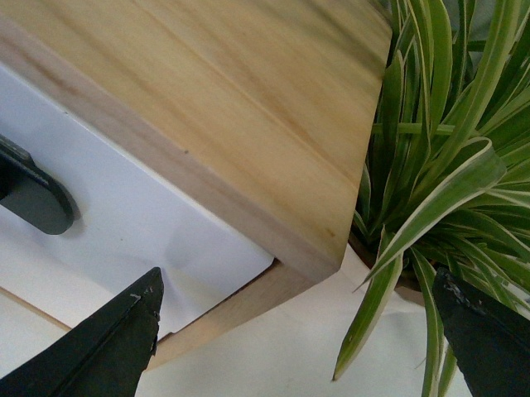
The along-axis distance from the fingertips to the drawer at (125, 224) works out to 6 millimeters.
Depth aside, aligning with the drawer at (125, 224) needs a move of 50 millimeters left and 15 millimeters up.
